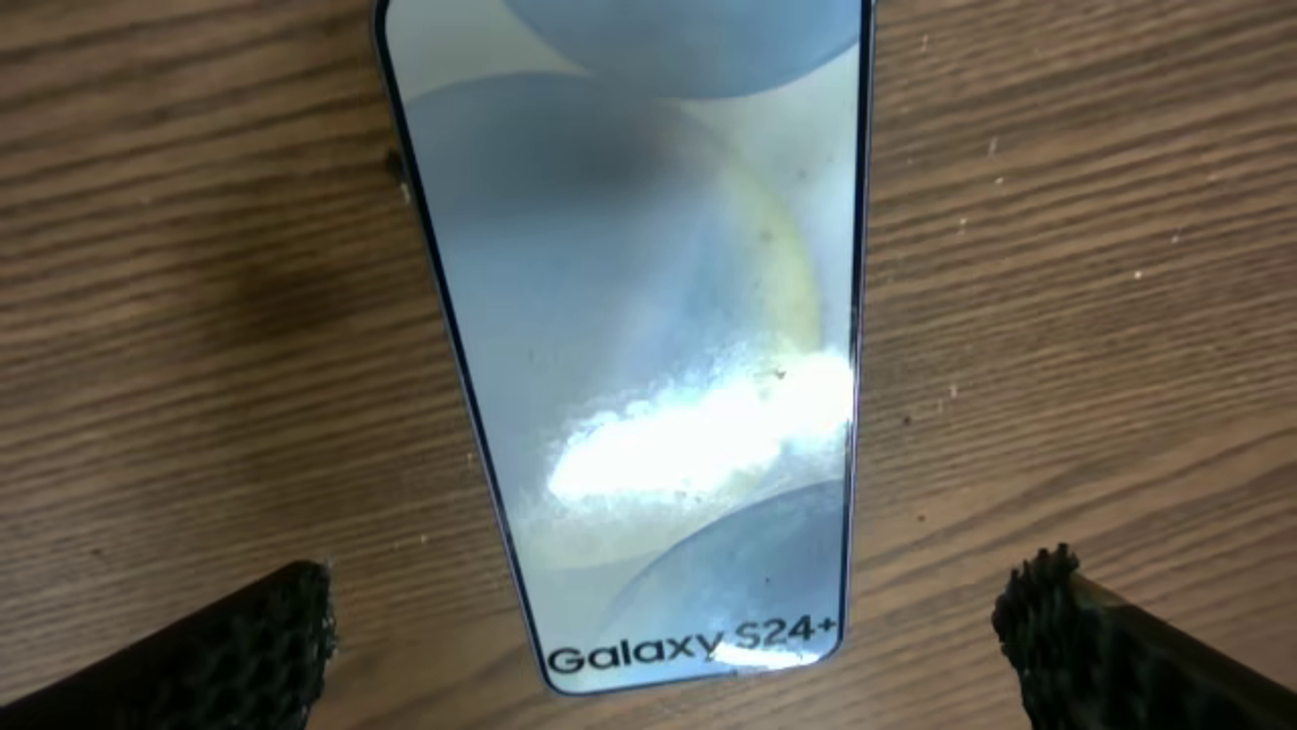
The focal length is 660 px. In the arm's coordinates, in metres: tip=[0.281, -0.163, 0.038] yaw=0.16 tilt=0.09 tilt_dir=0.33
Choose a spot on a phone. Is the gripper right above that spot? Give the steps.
Phone: at (633, 130)
Going straight down, the gripper lands at: (627, 450)
Offset right in the image ≈ 0.002 m
Offset up in the image ≈ 0.061 m
Image right, in the arm's axes = (cos(yaw), sin(yaw)) = (cos(0.16), sin(0.16)) = (0.987, 0.159)
Image up, in the arm's axes = (-sin(yaw), cos(yaw)) = (-0.159, 0.987)
Move = offset right * image right + offset up * image up = 0.002 * (0.987, 0.159) + 0.061 * (-0.159, 0.987) = (-0.008, 0.061) m
Goal = tip + move = (0.281, -0.163) + (-0.008, 0.061) = (0.273, -0.102) m
Length of the move = sqrt((-0.008)^2 + 0.061^2) = 0.062 m
Lined up (within 0.02 m)? 0.062 >= 0.02, so no
